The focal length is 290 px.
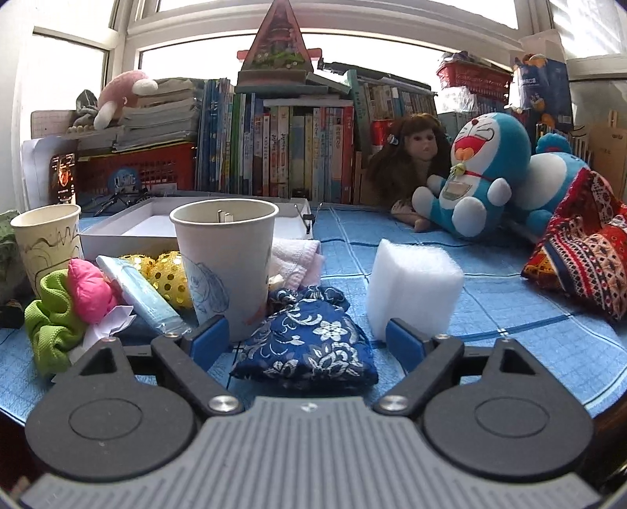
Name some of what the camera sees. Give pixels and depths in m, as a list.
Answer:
- blue drawing [212,291]: 0.179 m

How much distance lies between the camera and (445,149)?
1.728 ft

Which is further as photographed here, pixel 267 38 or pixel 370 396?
pixel 267 38

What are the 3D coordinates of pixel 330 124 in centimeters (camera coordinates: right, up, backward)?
(4.5, 28.9, -62.6)

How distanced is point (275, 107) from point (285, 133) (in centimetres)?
6.6

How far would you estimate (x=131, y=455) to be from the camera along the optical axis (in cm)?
3.5

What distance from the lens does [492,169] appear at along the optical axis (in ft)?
1.242

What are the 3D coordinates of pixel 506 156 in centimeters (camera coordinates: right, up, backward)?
(30.0, 14.4, -35.9)

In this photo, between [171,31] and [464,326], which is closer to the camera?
[464,326]

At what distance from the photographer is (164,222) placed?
18.05 inches

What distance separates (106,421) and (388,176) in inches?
22.96

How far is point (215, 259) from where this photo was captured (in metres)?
0.169

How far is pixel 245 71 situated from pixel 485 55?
0.741 meters

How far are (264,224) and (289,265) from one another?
0.074 m

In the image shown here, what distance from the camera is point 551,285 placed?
0.254 m

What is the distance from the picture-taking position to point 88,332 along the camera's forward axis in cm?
13.5

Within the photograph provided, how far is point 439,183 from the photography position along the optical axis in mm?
513

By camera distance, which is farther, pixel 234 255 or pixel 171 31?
pixel 171 31
